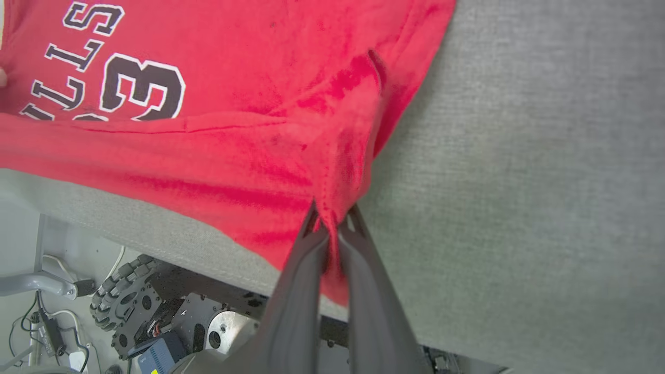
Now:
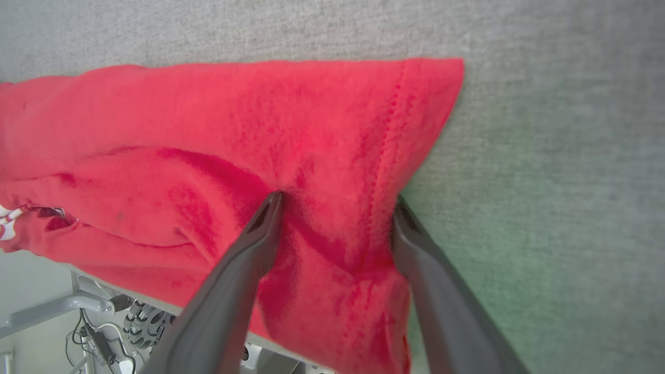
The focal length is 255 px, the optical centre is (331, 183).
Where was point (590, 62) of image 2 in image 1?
[551, 32]
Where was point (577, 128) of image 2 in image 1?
[544, 76]
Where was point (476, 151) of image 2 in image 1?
[474, 92]
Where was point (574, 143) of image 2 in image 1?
[542, 86]
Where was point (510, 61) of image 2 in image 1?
[499, 30]
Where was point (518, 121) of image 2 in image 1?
[504, 71]
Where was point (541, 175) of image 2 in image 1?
[520, 110]
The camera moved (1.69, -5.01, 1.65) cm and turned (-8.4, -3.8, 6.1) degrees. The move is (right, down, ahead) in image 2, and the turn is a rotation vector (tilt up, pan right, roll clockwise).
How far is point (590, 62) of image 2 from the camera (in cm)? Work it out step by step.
Same point in image 1: (551, 32)
Lens distortion: too large to triangulate
Depth by eye ≈ 6.4 cm
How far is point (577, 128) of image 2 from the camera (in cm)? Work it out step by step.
Same point in image 1: (544, 76)
Lens distortion: too large to triangulate
Depth by eye ≈ 6.8 cm
